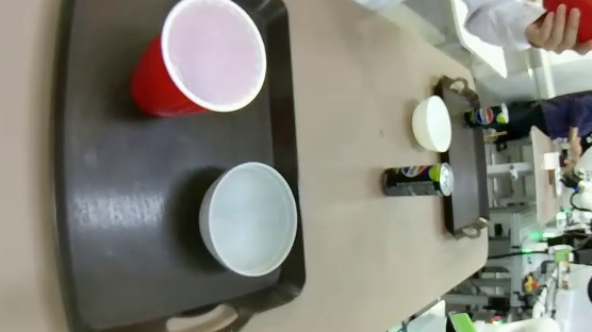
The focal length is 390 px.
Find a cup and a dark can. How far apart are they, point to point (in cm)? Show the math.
Cup: pixel (206, 61), depth ≈ 35.0 cm
Dark can: pixel (433, 179), depth ≈ 60.0 cm
Gap across the image ≈ 31.4 cm
Depth gap = 60.0 - 35.0 = 25.0 cm
Straight-line distance = sqrt(gap across the image^2 + depth gap^2) = sqrt(31.4^2 + 25.0^2) = 40.1 cm
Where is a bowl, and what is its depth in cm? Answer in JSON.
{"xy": [248, 210], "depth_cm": 42.6}
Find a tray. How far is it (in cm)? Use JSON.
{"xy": [135, 172], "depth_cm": 34.9}
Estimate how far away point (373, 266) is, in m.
0.667
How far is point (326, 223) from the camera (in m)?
0.571
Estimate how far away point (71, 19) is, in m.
0.290
